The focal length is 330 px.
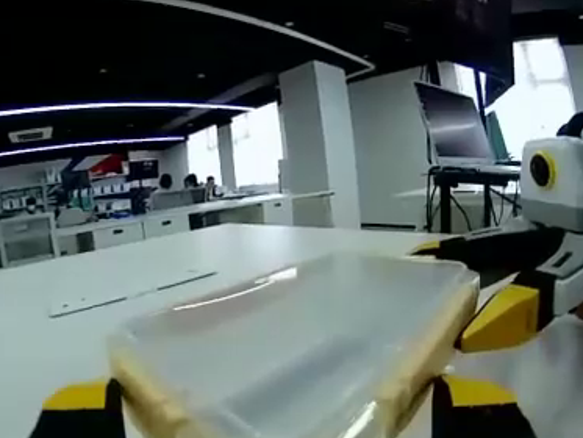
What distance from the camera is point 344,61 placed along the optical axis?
14.955ft

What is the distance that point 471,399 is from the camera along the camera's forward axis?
0.258 feet

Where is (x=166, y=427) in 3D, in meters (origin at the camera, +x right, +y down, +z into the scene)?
(-0.038, 0.064, 0.081)

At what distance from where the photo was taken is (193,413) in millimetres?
84

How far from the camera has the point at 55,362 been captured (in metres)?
0.24

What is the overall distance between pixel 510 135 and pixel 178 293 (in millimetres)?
4800

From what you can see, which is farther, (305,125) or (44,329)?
(305,125)

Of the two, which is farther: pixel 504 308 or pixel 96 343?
pixel 96 343

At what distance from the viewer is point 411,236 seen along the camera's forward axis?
0.71m

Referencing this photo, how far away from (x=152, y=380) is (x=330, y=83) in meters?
4.83

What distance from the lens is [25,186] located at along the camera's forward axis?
4.82 m

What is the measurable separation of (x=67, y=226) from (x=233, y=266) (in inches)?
102.86

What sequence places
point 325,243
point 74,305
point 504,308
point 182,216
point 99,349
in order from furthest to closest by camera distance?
point 182,216 → point 325,243 → point 74,305 → point 99,349 → point 504,308

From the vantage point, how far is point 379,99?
486.3 cm

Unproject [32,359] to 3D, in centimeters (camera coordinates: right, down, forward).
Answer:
(-26.9, 14.4, 24.0)

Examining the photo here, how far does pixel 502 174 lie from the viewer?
2.146ft

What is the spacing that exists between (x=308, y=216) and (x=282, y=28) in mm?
2436

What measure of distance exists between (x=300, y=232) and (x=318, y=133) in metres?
3.65

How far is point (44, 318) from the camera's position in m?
0.35

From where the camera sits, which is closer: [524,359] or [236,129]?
[524,359]

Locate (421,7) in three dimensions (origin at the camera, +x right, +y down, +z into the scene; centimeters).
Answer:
(35.4, -56.9, 70.2)

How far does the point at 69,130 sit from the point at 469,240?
21.694 feet

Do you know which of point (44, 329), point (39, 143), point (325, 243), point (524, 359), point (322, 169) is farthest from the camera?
point (39, 143)
